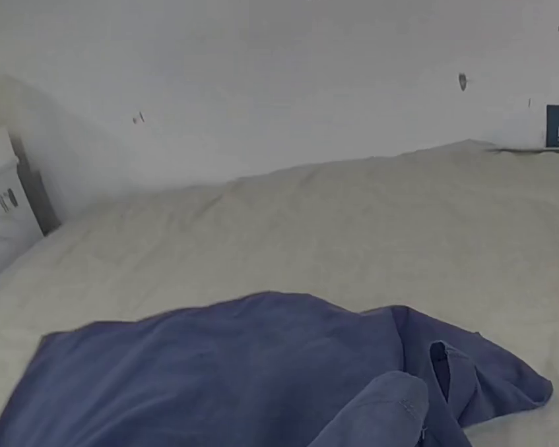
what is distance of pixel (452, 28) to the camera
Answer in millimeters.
About 821 millimeters.
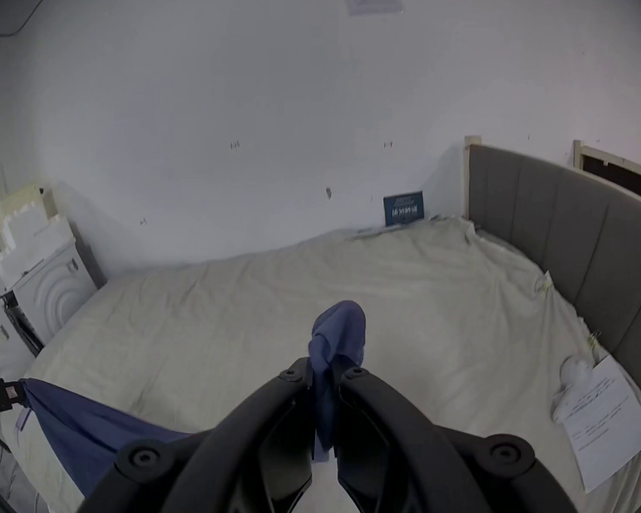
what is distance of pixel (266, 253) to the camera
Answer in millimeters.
About 1062 millimeters.
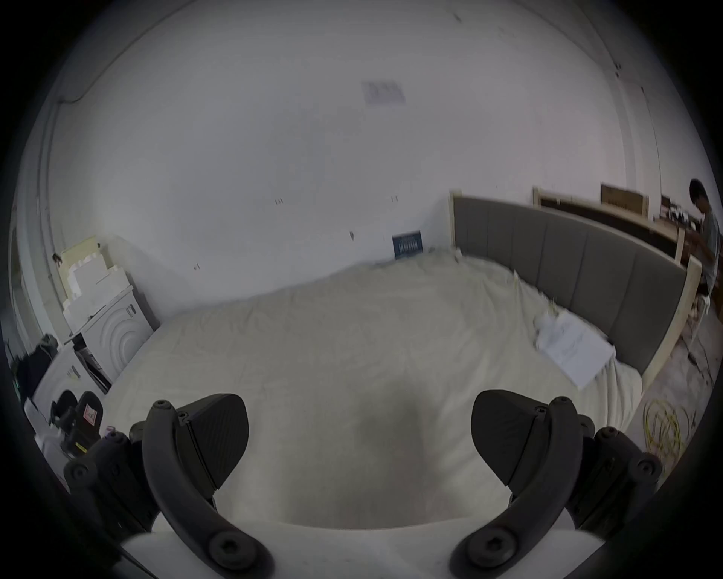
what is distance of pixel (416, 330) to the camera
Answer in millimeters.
About 554 millimeters.
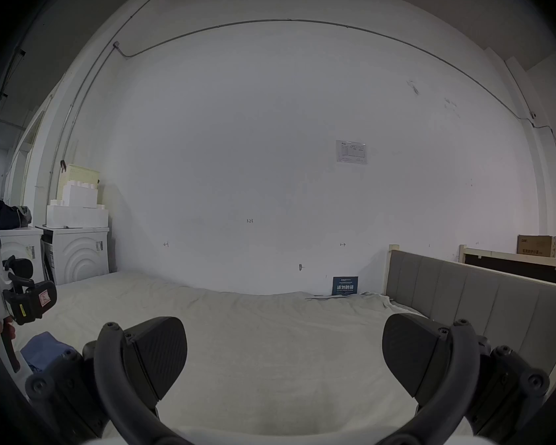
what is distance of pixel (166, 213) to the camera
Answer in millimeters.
About 1251 millimeters.
